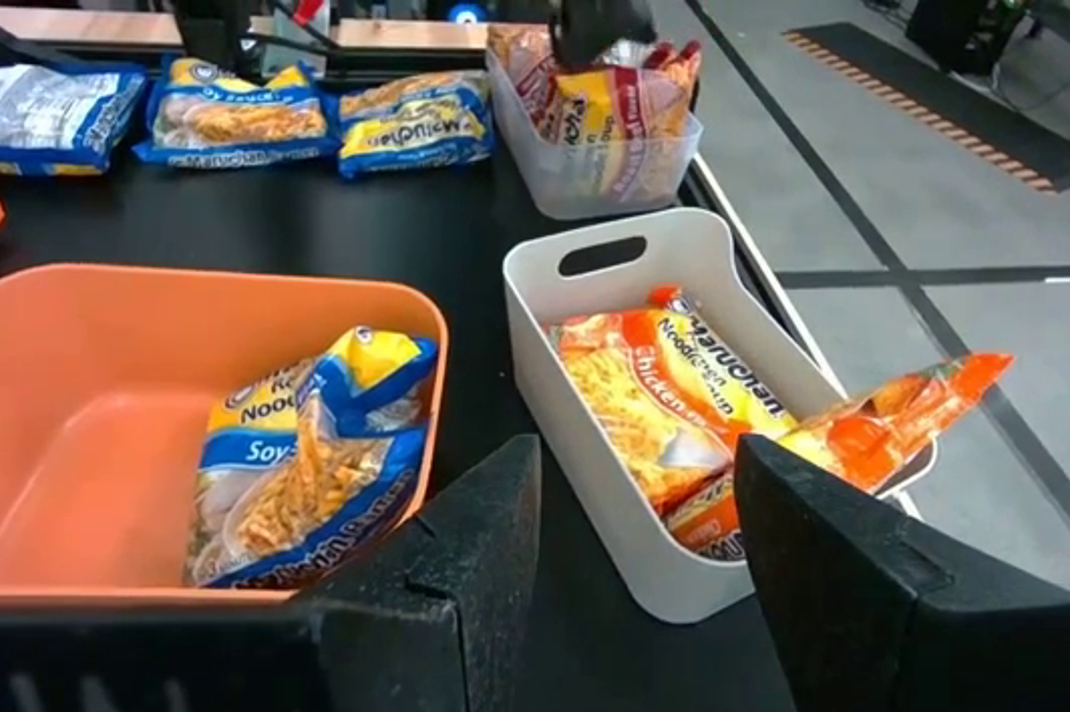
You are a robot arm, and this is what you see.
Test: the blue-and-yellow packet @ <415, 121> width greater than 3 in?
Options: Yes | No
Yes
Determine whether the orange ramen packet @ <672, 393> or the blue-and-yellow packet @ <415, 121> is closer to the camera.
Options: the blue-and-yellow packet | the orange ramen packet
the orange ramen packet
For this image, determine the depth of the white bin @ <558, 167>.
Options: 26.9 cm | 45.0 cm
45.0 cm
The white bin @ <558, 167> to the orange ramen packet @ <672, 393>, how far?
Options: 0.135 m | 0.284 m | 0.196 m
0.196 m
